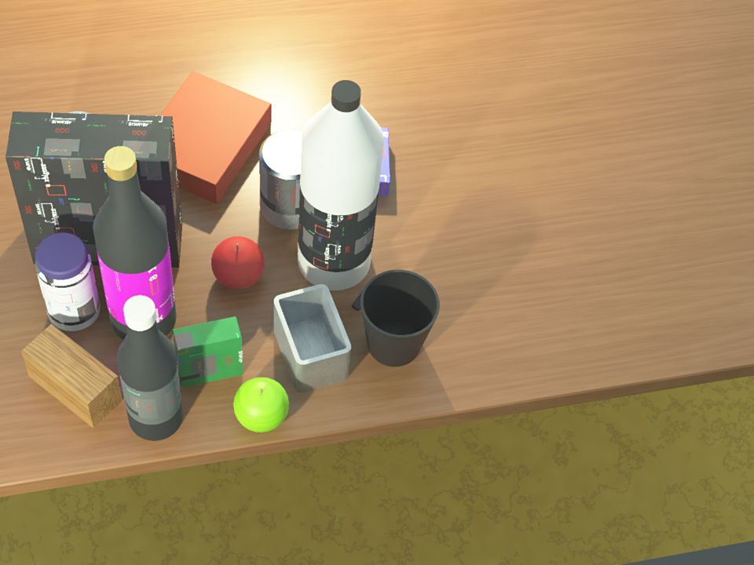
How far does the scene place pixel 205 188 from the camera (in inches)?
66.19

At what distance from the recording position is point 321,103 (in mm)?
1794

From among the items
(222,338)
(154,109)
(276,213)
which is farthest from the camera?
(154,109)

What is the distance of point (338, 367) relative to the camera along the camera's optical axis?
1.545 metres

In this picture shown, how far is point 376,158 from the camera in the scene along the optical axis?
1.458 metres

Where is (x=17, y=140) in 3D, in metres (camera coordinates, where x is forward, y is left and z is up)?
(1.472, 0.382, 0.152)

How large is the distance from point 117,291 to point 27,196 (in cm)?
14.9

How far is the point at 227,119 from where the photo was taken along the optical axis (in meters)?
1.719

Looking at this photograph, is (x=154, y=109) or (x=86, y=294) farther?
(x=154, y=109)

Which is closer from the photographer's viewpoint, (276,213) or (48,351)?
(48,351)

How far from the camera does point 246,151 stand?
1.721m

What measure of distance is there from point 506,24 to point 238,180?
44.9 centimetres

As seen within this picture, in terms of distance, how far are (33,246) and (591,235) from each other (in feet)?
2.205

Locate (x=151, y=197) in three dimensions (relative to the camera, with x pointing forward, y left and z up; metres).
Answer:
(1.524, 0.249, 0.094)

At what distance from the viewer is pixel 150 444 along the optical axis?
1520 mm

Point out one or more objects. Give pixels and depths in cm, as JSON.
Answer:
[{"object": "box", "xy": [208, 351], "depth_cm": 150.8}, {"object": "bin", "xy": [312, 338], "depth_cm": 160.2}]

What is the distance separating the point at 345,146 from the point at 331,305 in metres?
0.207

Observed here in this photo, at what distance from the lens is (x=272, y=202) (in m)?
1.642
